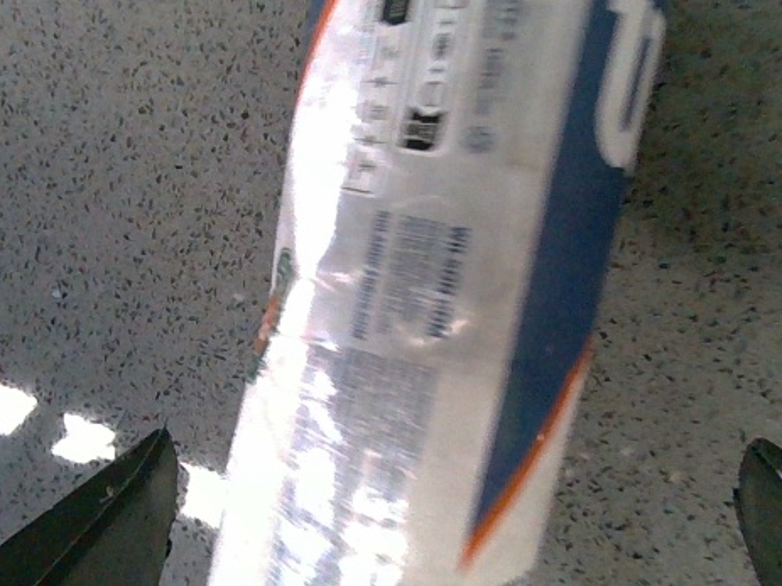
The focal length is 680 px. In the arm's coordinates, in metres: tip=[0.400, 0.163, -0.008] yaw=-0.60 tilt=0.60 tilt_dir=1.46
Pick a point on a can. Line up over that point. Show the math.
Can: at (439, 279)
Where the gripper would land: (449, 447)
Gap right in the image ≈ -0.001 m
Gap up in the image ≈ 0.026 m
Image right, in the arm's axes = (cos(yaw), sin(yaw)) = (cos(-0.60), sin(-0.60)) = (0.825, -0.565)
Image up, in the arm's axes = (-sin(yaw), cos(yaw)) = (0.565, 0.825)
Move = gap right × image right + gap up × image up = -0.001 × (0.825, -0.565) + 0.026 × (0.565, 0.825) = (0.014, 0.022) m
Target = tip + move = (0.400, 0.163) + (0.014, 0.022) = (0.414, 0.185) m
Distance to move = √(0.014² + 0.022²) = 0.026 m
Already lined up (within 0.02 m)? 0.026 ≥ 0.02, so no
